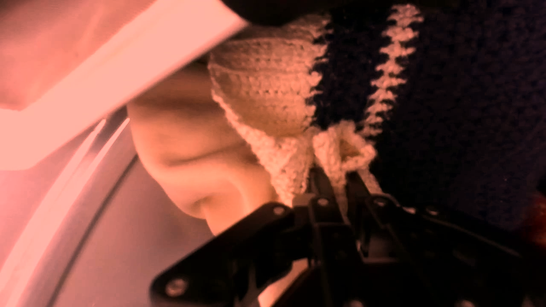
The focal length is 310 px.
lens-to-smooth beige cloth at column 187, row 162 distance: 19.8 centimetres
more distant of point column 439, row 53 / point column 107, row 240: point column 107, row 240
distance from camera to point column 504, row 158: 16.6 centimetres
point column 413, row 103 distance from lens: 15.6 centimetres
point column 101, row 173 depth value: 25.0 centimetres
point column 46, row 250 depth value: 23.9 centimetres
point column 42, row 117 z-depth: 12.9 centimetres
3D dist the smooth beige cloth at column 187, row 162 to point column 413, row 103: 13.5 centimetres
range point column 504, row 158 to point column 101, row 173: 27.4 centimetres
